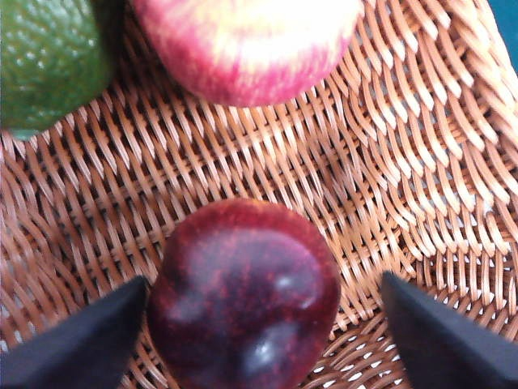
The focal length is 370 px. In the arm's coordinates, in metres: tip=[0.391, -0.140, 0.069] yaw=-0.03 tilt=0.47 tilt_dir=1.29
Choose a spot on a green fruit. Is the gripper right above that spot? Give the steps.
Green fruit: pixel (60, 44)
Spot straight below the gripper: (268, 283)
Gap right in the image ≈ -0.061 m
Gap up in the image ≈ 0.070 m
Image right, in the arm's axes = (cos(yaw), sin(yaw)) = (cos(-0.03), sin(-0.03)) = (1.000, -0.030)
Image up, in the arm's axes = (-sin(yaw), cos(yaw)) = (0.030, 1.000)
Move = gap right × image right + gap up × image up = -0.061 × (1.000, -0.030) + 0.070 × (0.030, 1.000) = (-0.059, 0.072) m
New position = tip + move = (0.391, -0.140) + (-0.059, 0.072) = (0.332, -0.068) m
Length of the move = √((-0.059)² + 0.072²) = 0.093 m
Lined up (within 0.02 m)? 0.093 ≥ 0.02, so no
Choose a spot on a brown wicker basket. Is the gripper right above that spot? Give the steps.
Brown wicker basket: pixel (394, 154)
Spot straight below the gripper: (268, 283)
Gap right in the image ≈ 0.056 m
Gap up in the image ≈ 0.049 m
Image right, in the arm's axes = (cos(yaw), sin(yaw)) = (cos(-0.03), sin(-0.03)) = (1.000, -0.030)
Image up, in the arm's axes = (-sin(yaw), cos(yaw)) = (0.030, 1.000)
Move = gap right × image right + gap up × image up = 0.056 × (1.000, -0.030) + 0.049 × (0.030, 1.000) = (0.057, 0.047) m
New position = tip + move = (0.391, -0.140) + (0.057, 0.047) = (0.448, -0.093) m
Length of the move = √(0.057² + 0.047²) = 0.074 m
Lined up (within 0.02 m)? 0.074 ≥ 0.02, so no
